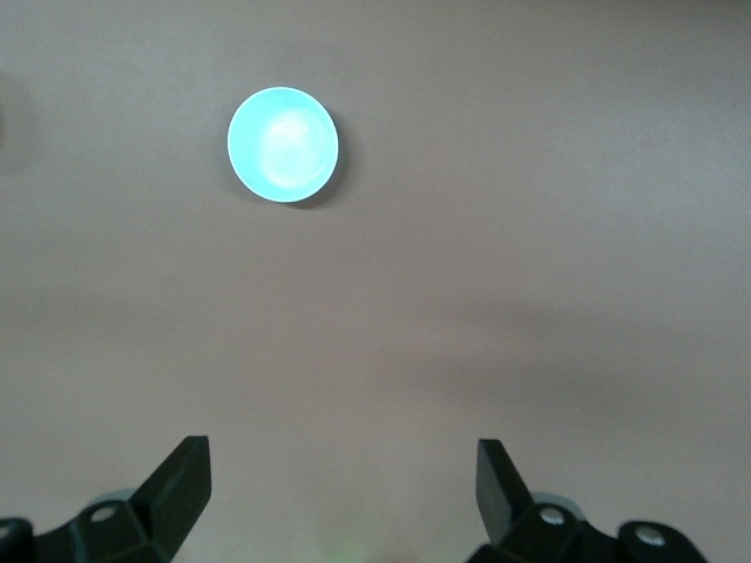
Operator: What's the minimum gripper opening that fits around the blue bowl at pixel <282, 144>?
Robot: 12.1 cm
Operator: How far back from the lens is the blue bowl at pixel <282, 144>?
Robot: 52.7 cm
